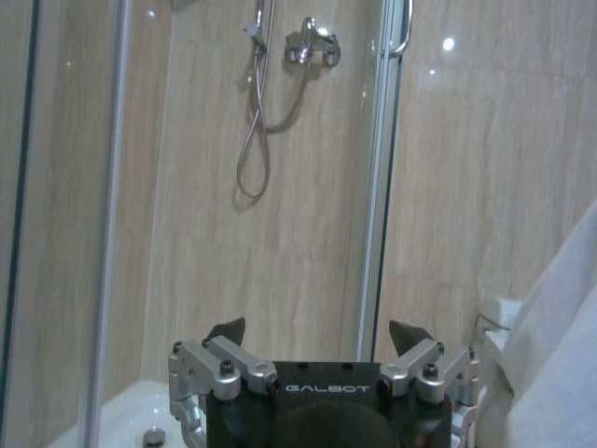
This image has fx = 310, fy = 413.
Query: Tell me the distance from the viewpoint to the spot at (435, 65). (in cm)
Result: 109.5
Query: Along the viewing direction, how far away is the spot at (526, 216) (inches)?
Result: 41.2
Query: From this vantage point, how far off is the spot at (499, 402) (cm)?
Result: 76.5
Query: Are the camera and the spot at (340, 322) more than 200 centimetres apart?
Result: No.
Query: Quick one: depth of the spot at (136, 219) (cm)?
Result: 108.5
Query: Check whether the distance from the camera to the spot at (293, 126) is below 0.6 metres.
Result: No.
